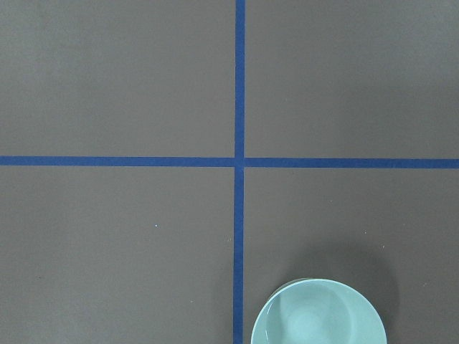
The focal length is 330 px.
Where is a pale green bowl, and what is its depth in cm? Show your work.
Position in the image: (310, 311)
Endpoints: (261, 311), (376, 311)
Span in pixels = 376 - 261 = 115 px
Actual span ≈ 10.8 cm
Depth = focal length × actual span / span in pixels = 330 × 10.8 / 115 = 31.0 cm
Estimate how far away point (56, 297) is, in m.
0.35
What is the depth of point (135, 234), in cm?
34.8
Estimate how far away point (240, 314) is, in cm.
34.4
